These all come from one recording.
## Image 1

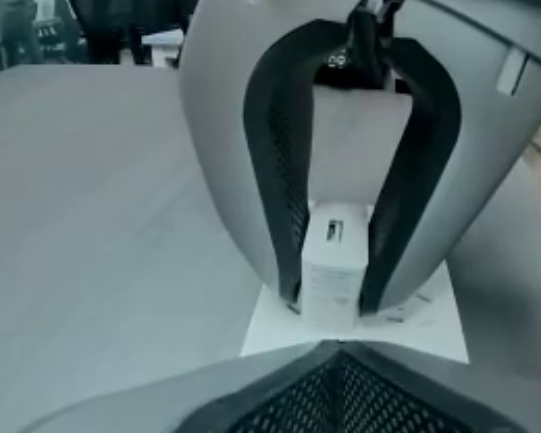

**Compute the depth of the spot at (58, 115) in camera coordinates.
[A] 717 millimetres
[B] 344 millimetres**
B

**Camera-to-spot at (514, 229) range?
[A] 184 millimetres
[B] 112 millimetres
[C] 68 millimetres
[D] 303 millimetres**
A

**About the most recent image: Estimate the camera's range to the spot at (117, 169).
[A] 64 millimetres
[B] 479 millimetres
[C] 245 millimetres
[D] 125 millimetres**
C

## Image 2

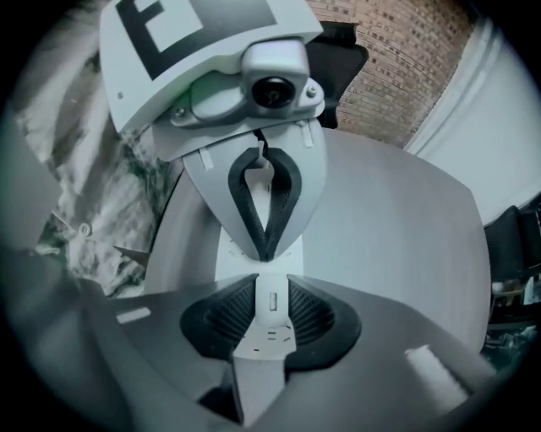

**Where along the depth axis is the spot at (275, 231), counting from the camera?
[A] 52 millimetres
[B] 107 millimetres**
B

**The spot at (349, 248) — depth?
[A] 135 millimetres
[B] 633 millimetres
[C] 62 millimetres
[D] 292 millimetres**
A

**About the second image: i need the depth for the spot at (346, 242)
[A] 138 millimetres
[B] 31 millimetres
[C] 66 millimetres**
A

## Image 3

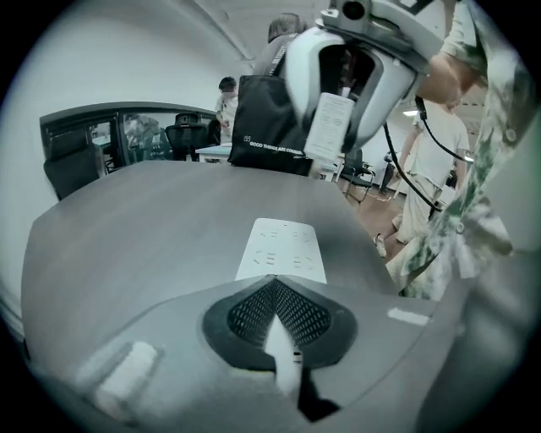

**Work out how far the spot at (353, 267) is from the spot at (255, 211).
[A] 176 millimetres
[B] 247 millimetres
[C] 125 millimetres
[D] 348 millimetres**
A

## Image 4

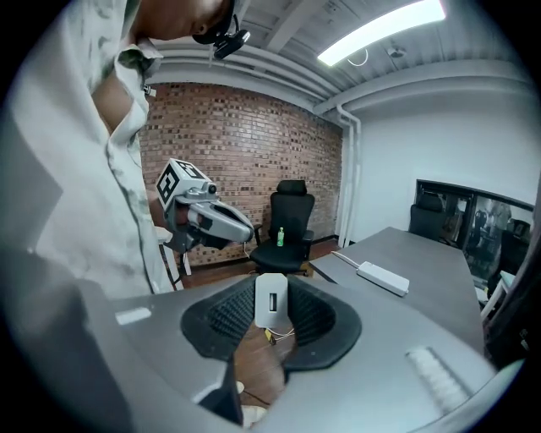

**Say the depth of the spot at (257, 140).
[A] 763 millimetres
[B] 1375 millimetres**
B

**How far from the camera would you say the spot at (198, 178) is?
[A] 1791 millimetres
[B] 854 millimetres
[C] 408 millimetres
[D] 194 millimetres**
D

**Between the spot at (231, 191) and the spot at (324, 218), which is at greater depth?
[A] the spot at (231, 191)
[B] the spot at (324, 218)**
B

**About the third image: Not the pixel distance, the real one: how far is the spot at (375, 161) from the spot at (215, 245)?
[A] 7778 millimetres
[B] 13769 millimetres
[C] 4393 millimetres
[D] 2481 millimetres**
C

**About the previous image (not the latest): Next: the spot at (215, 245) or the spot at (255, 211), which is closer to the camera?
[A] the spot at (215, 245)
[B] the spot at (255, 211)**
A

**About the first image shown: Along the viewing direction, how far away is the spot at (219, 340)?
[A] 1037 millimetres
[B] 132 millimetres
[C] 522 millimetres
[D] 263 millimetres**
B

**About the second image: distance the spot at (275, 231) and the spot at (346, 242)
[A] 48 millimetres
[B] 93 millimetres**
B

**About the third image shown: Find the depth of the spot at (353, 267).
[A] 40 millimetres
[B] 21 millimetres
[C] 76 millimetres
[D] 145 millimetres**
D

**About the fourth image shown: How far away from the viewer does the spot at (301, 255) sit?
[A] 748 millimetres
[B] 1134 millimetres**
B

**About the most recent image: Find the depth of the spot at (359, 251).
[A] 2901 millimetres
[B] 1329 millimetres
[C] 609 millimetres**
C

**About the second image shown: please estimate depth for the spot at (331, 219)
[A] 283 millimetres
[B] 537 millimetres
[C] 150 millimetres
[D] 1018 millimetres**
C

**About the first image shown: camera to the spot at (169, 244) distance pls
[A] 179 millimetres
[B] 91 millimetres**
A

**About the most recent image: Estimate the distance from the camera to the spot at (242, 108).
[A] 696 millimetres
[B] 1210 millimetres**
B

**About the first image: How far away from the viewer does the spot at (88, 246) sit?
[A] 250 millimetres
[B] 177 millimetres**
B

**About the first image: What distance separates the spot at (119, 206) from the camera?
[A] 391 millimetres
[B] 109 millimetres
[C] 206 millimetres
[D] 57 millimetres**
C

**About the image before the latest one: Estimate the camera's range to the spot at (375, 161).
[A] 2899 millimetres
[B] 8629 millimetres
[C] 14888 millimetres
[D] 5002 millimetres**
A

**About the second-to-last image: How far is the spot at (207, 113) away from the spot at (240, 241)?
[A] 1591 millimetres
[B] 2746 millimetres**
B

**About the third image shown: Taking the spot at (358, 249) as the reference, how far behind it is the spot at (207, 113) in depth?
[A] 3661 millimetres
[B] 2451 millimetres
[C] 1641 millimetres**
C

